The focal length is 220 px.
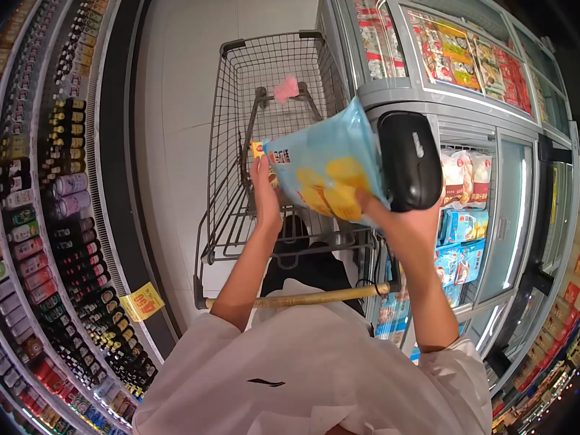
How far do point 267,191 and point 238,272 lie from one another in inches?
5.87

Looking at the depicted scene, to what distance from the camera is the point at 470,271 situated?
870 mm

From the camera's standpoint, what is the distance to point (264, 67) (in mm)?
793

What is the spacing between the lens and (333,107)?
2.599 feet

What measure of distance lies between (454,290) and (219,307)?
1.306 meters

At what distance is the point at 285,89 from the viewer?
82.9cm

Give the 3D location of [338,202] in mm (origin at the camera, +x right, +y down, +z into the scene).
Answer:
(61, -19, 273)

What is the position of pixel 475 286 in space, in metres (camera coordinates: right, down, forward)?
(1.060, 0.391, 0.887)

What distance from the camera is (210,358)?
224 millimetres

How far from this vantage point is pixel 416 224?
0.202 metres

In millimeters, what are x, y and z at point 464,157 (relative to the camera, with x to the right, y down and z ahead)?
(773, -259, 727)

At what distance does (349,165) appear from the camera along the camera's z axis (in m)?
0.222

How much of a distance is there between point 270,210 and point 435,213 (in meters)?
0.260

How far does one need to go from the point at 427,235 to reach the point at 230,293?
12.65 inches

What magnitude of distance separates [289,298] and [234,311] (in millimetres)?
172

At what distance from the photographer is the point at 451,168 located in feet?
2.436

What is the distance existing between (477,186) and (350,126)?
1.000 m

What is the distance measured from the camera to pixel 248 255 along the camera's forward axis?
14.85 inches
